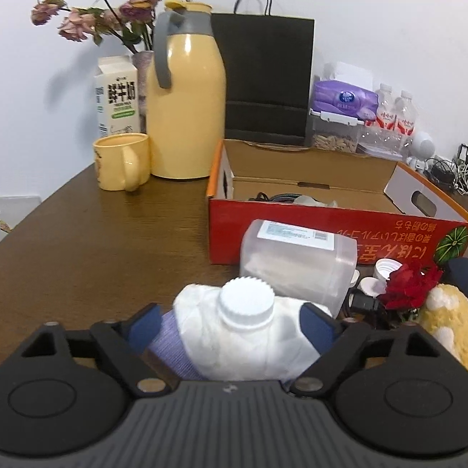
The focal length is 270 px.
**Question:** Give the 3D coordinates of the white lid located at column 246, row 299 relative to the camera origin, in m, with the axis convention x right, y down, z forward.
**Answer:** 0.010, 0.039, 0.175

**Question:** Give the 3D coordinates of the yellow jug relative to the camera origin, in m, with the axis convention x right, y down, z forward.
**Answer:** -0.068, -0.249, 0.347

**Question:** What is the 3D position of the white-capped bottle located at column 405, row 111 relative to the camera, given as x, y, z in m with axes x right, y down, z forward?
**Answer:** 0.453, -0.336, 0.530

